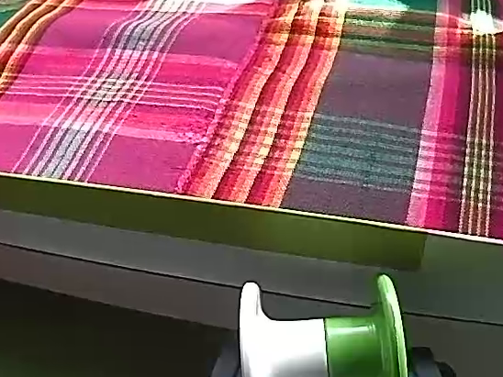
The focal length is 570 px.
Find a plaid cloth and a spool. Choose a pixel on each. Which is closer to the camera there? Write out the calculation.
Plaid cloth: pixel (376, 45), depth ≈ 20.8 cm
Spool: pixel (330, 355), depth ≈ 10.5 cm
Depths: 10.5 < 20.8
Answer: spool
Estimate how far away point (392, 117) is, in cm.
18.4
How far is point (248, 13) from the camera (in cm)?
22.4
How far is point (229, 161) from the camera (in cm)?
17.5
